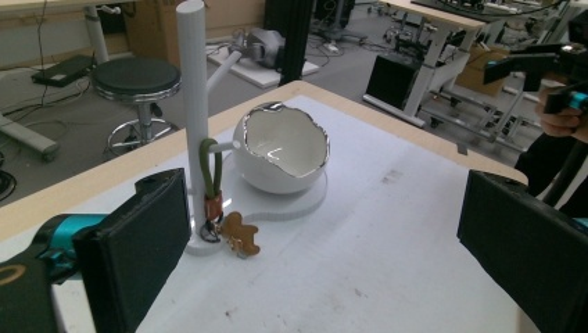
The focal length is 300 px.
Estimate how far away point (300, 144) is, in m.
0.453
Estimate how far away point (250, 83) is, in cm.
228.6
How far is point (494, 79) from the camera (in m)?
0.402
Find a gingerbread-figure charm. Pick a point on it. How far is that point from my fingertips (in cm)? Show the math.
Where the fingertips would meet: pixel (321, 183), depth ≈ 11.2 cm
Gingerbread-figure charm: pixel (240, 233), depth ≈ 35.0 cm
Ahead = object depth - fingertip depth = 35.0 - 11.2 = 23.8 cm
Right of the fingertips ≈ -7.1 cm
Down from the fingertips ≈ 7.3 cm
Distance = sqrt(ahead^2 + right^2 + down^2) = sqrt(23.8^2 + (-7.1)^2 + 7.3^2) = 25.9 cm
